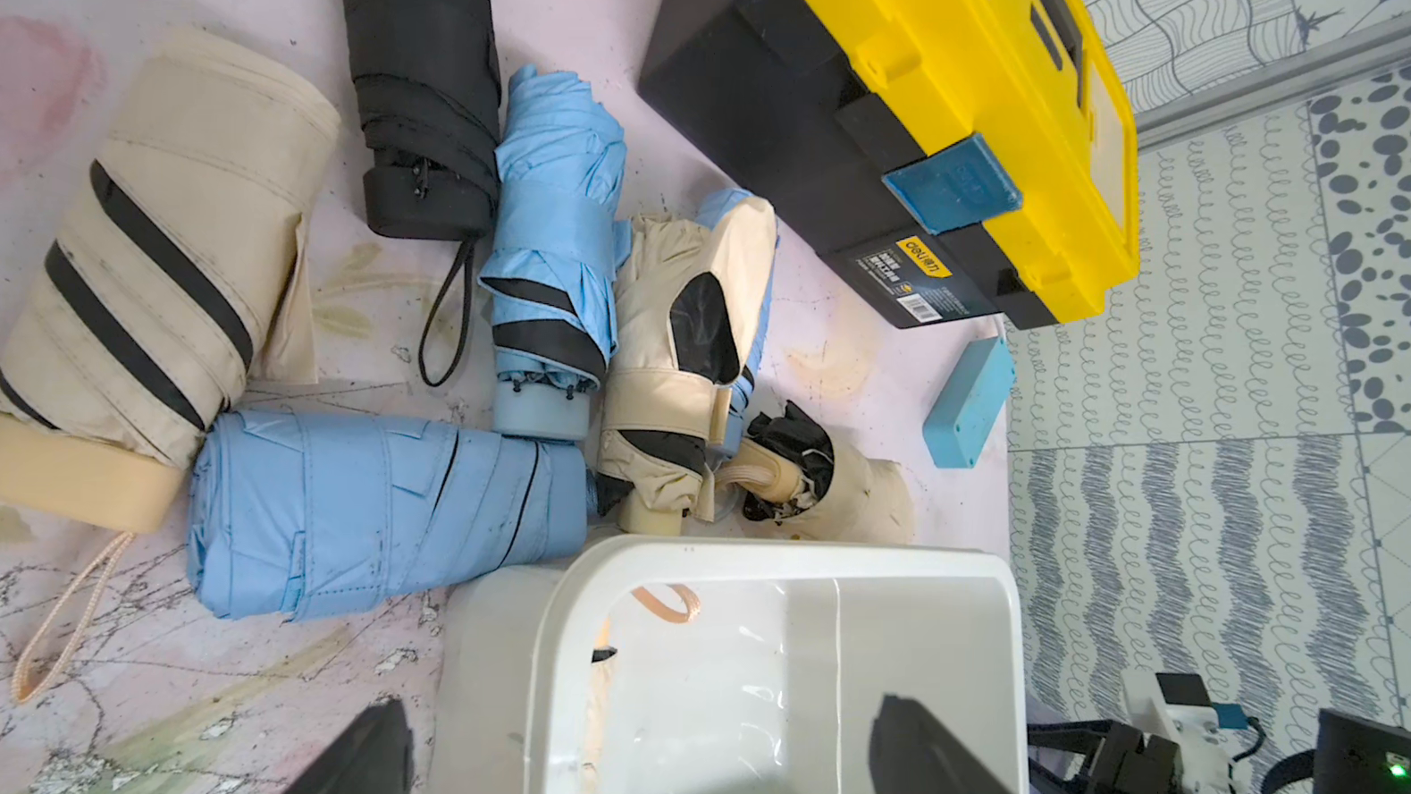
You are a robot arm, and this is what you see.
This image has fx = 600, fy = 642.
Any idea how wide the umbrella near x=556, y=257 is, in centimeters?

6.4 cm

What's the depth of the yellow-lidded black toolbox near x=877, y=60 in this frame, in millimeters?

308 mm

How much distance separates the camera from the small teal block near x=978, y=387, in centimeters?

59.1 cm

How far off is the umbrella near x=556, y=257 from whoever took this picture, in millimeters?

284 mm

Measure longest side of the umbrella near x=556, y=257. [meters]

0.164 m

